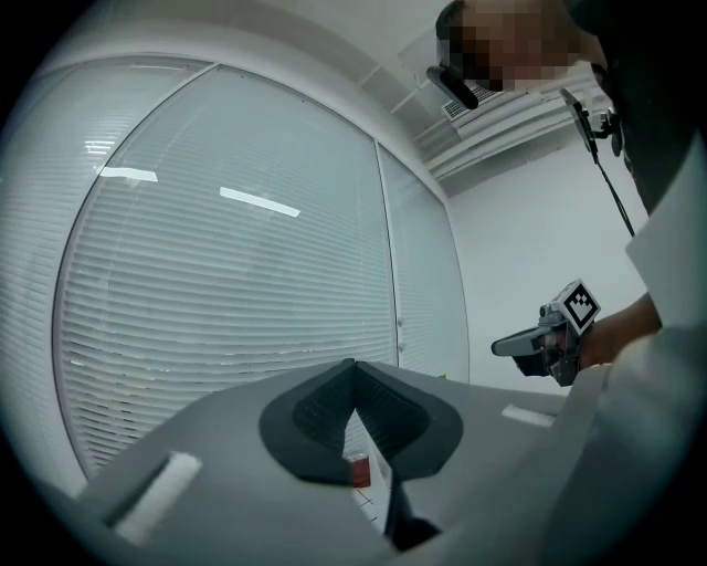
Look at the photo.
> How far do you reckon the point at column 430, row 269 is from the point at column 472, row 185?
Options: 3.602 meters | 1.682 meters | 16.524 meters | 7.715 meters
1.682 meters
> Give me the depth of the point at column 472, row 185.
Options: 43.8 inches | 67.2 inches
67.2 inches
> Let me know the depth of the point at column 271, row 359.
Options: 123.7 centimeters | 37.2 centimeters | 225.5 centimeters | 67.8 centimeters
37.2 centimeters
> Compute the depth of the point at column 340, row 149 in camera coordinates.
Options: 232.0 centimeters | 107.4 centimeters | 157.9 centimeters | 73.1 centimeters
73.1 centimeters
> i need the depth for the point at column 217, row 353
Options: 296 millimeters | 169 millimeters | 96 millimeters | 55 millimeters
296 millimeters
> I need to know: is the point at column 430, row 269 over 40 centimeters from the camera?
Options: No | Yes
Yes
